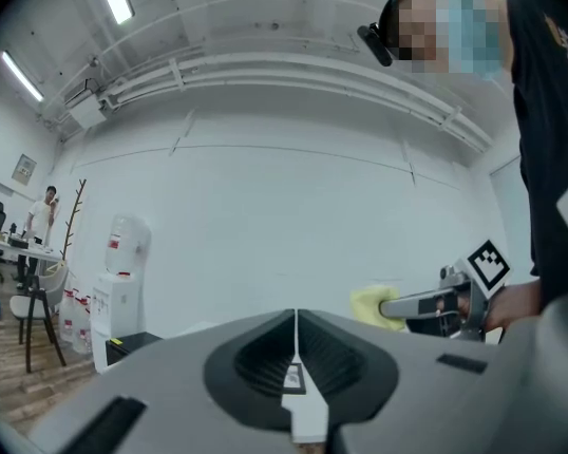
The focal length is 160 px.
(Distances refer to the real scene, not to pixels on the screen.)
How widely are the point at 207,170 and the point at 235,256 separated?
0.836 metres

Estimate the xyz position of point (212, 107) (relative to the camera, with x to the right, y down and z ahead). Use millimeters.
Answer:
(-919, -1503, 1672)

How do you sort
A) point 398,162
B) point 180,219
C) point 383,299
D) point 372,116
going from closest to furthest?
1. point 383,299
2. point 180,219
3. point 398,162
4. point 372,116

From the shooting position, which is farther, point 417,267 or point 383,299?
point 417,267

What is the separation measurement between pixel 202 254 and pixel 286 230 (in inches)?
26.09

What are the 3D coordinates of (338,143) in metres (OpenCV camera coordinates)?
(0.542, -0.867, 1.466)

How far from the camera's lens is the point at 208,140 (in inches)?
58.05

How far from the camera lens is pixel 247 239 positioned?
45.86 inches

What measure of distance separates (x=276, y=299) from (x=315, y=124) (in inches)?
68.97

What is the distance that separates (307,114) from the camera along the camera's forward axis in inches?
63.25

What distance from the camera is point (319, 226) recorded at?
119.0 cm

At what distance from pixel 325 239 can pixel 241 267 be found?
0.650 m

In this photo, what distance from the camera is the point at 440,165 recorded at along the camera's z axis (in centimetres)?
144.6

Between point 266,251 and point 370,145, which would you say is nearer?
point 266,251

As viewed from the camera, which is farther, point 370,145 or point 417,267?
point 370,145

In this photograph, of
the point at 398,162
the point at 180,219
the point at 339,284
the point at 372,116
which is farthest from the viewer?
the point at 372,116

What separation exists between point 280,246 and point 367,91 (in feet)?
5.585

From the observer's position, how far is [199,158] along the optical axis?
55.27 inches

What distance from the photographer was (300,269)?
1093 mm

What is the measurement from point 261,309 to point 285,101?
222.0 centimetres

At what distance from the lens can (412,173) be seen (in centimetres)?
137.6

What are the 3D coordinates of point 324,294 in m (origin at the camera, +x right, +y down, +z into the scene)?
(0.280, 0.471, 1.036)

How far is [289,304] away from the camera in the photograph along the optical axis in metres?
1.018
